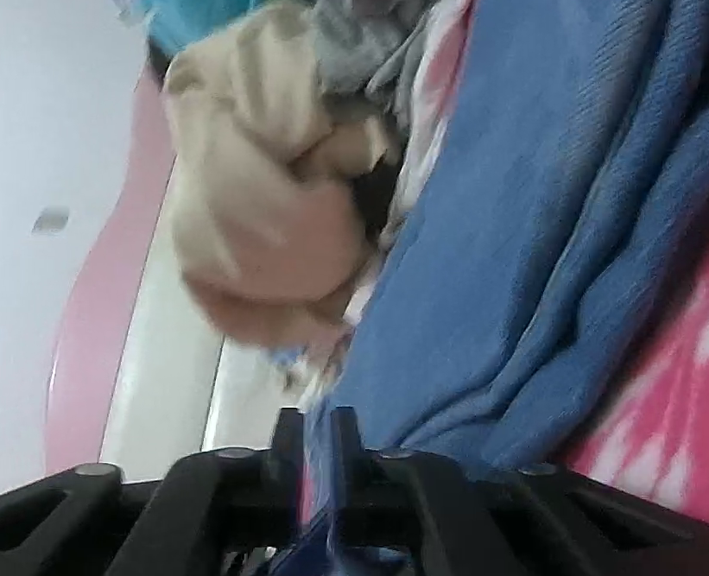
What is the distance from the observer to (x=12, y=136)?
1420 mm

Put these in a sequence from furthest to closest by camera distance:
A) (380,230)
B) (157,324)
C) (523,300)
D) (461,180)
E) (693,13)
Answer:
(157,324)
(380,230)
(461,180)
(523,300)
(693,13)

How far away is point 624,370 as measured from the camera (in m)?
0.124

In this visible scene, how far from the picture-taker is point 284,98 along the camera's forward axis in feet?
1.817

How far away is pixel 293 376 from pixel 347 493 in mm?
1035

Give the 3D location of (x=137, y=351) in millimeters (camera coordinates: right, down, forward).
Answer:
(-422, 125, 1209)

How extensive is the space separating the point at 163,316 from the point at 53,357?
26.5cm

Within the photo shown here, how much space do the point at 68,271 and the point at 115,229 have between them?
0.145 m

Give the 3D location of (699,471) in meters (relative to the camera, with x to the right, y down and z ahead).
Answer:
(0.055, 0.029, 0.089)

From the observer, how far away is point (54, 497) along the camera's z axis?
81mm

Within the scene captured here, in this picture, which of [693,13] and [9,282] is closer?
[693,13]

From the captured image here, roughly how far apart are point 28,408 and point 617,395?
1318 mm

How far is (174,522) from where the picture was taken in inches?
2.98

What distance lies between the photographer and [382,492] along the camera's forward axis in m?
0.097

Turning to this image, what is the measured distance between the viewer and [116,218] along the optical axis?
1.325 m

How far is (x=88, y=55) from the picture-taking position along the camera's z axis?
1519mm

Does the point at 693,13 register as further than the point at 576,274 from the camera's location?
No

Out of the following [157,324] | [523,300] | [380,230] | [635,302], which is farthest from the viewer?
[157,324]

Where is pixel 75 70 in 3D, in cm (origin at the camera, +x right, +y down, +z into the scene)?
(-72.2, -56.6, 150.3)

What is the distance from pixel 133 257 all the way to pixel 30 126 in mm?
509

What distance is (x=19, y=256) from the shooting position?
131.7 cm

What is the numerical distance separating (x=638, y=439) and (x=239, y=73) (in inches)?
21.02

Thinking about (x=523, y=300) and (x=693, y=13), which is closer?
(x=693, y=13)
